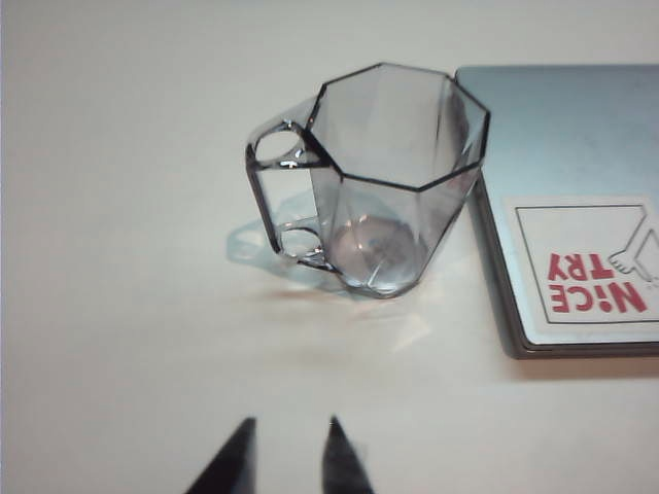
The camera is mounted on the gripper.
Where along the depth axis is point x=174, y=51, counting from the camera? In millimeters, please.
In camera coordinates, point x=174, y=51 has a depth of 403mm.
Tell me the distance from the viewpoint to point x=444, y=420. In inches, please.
The camera sees point x=444, y=420 at a depth of 9.1in.
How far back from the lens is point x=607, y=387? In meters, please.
Point x=607, y=387 lies at roughly 0.240m from the camera.
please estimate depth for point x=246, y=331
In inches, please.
The distance between the lens and point x=246, y=331 is 10.1in.
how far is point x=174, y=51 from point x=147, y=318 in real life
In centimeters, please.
The 3D distance between point x=147, y=318 and point x=174, y=51 comes to 25.4cm.
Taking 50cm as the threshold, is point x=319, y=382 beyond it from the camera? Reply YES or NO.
NO
